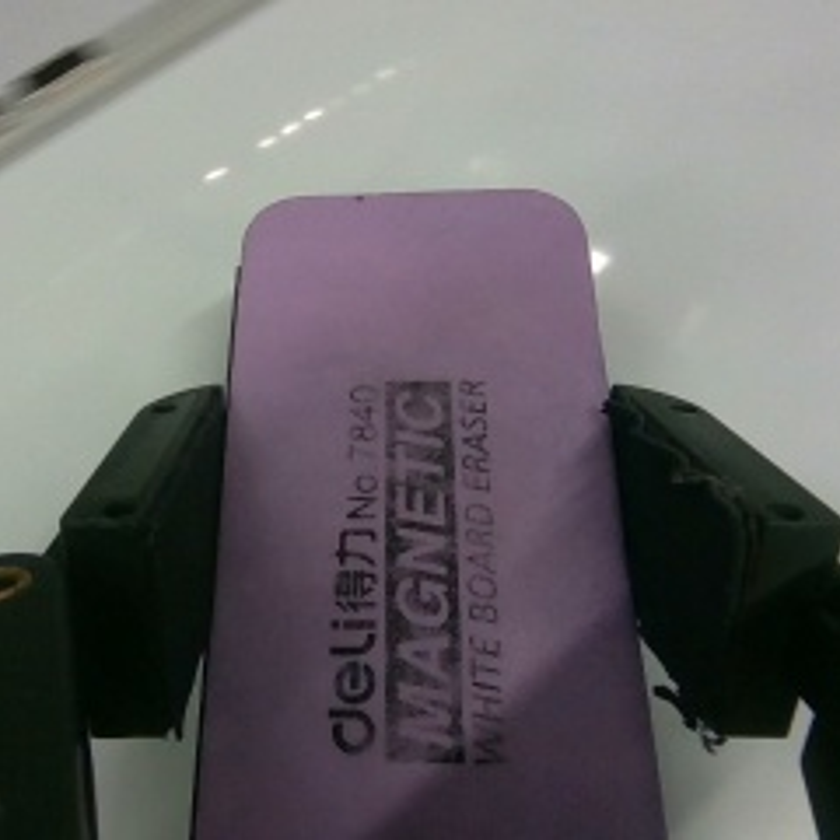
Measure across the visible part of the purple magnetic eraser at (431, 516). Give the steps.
Real size ≈ 4.5 cm
Edge pixels: (222, 516), (617, 516)
Size in pixels = 617 - 222 = 395 px
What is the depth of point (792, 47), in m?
0.156
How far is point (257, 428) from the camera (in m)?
0.091
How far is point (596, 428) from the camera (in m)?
0.089
